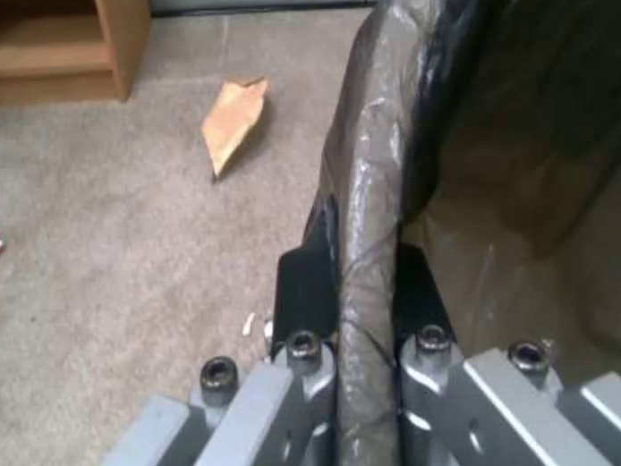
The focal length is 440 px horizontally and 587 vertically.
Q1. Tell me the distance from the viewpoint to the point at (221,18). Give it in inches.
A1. 45.5 inches.

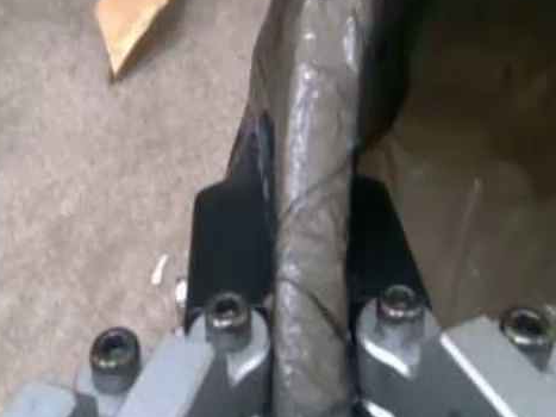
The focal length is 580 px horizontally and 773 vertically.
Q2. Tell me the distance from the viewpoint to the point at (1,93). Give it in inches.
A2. 29.5 inches.

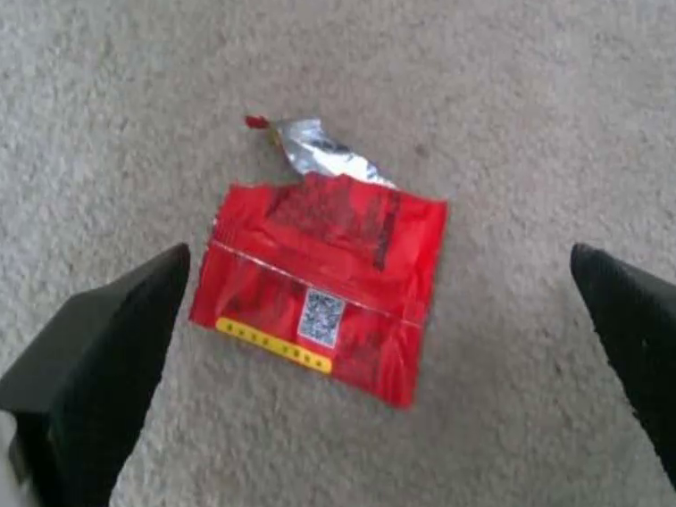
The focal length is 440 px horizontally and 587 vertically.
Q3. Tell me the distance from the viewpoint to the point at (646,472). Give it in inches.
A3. 5.6 inches.

